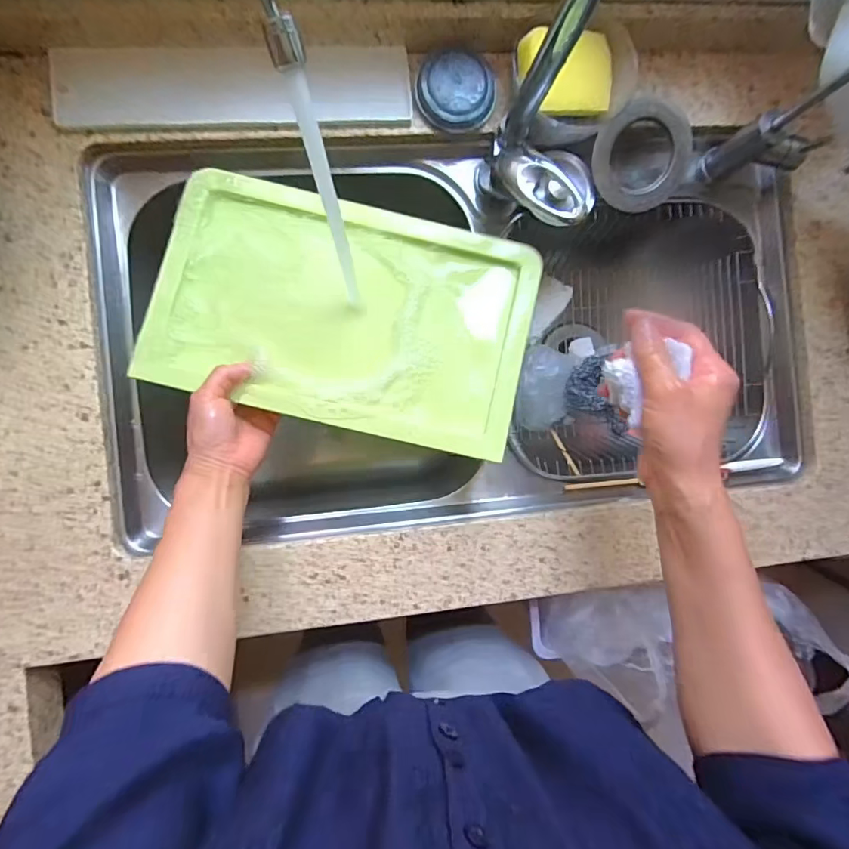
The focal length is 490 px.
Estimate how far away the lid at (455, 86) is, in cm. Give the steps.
Opposite edges: (455, 49), (455, 133)
Actual size ~ 8.6 cm
Size in pixels = 133 - 49 = 84 px
Depth = focal length * actual size / size in pixels = 490 * 8.6 / 84 = 50.2 cm
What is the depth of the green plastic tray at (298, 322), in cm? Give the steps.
Opposite edges: (157, 272), (522, 358)
Actual size ~ 36.5 cm
Size in pixels = sqrt((522 - 157)**2 + (358 - 272)**2) = 375 px
Depth = focal length * actual size / size in pixels = 490 * 36.5 / 375 = 47.7 cm
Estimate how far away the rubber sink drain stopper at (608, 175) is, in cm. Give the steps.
Opposite edges: (641, 96), (641, 212)
Actual size ~ 12.8 cm
Size in pixels = 212 - 96 = 116 px
Depth = focal length * actual size / size in pixels = 490 * 12.8 / 116 = 54.1 cm
